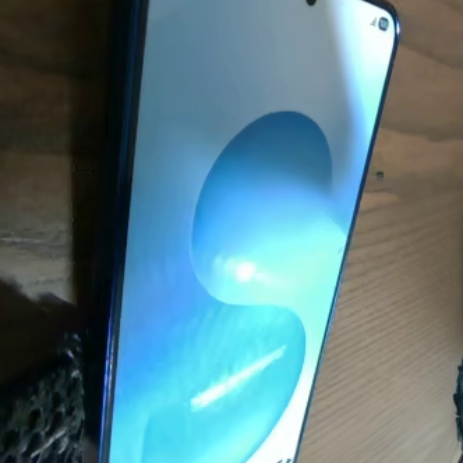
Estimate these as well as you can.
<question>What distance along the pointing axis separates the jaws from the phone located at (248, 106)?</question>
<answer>around 1.8 cm</answer>
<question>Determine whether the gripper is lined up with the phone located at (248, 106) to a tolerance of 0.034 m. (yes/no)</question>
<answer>no</answer>
